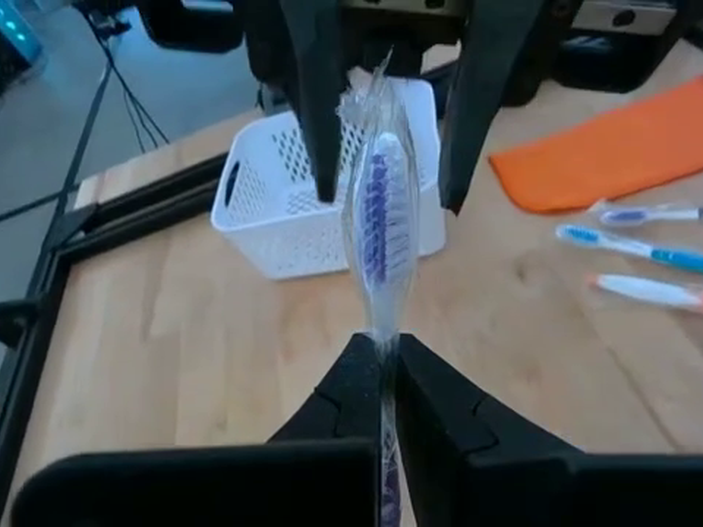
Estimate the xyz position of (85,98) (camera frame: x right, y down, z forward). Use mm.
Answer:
(-1792, -1110, 3146)

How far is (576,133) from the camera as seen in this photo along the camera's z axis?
43.8 cm

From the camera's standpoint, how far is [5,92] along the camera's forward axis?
3750 millimetres

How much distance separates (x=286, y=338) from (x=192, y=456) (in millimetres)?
370

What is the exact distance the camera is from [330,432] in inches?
2.46

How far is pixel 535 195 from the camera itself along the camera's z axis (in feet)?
1.341

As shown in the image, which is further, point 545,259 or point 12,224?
point 12,224

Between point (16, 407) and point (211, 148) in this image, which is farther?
point (211, 148)

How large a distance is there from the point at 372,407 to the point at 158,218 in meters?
0.528

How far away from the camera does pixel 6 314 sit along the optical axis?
19.37 inches

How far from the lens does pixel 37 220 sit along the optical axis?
2369mm

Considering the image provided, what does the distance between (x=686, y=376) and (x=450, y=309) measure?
6.10 inches

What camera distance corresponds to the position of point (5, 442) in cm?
40.5

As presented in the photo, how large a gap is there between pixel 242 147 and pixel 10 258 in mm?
2338

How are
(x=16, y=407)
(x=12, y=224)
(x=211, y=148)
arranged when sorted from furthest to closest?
(x=12, y=224) > (x=211, y=148) > (x=16, y=407)

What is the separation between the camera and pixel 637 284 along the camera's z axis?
0.335m

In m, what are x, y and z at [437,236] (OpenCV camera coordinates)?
(0.070, -0.022, 0.391)

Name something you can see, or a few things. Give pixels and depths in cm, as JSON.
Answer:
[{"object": "wrapped toothbrush", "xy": [378, 220], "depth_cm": 9.6}]
